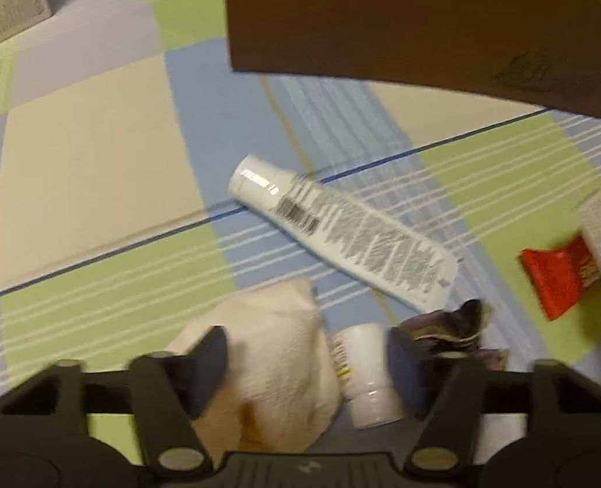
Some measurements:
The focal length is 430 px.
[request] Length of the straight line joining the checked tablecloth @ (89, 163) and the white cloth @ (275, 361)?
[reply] Roughly 19.7 centimeters in a straight line.
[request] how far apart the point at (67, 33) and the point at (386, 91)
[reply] Best guess: 31.1 centimeters.
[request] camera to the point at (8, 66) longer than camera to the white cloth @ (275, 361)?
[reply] yes
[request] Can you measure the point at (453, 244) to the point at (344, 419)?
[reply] roughly 12.3 centimeters
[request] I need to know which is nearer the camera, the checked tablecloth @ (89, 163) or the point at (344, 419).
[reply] I'd say the point at (344, 419).
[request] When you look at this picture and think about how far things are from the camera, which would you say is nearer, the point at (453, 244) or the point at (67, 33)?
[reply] The point at (453, 244) is nearer.
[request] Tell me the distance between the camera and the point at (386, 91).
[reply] Maybe 31.3 centimeters.
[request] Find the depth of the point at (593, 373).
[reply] I'd estimate 21.0 centimeters.
